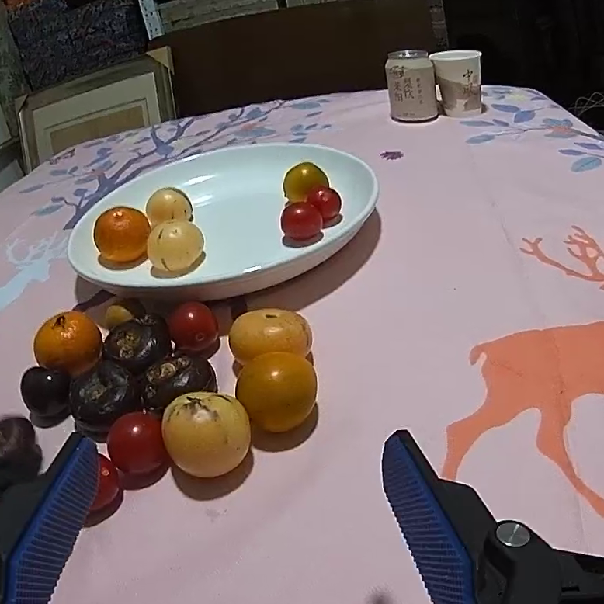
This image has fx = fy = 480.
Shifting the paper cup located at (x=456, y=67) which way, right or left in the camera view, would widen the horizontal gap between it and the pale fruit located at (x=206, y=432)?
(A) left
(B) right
B
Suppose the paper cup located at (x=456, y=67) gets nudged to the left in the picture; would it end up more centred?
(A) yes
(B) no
A
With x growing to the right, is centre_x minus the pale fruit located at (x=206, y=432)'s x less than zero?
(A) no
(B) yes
A
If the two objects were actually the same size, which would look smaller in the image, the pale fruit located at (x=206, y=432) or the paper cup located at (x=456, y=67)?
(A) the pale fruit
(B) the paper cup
B
